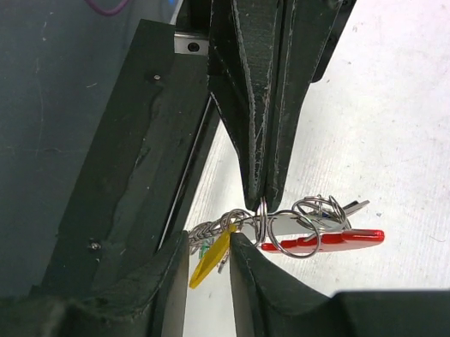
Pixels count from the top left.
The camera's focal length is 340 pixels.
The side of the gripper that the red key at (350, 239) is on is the right.
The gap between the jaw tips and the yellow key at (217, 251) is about 2 cm.
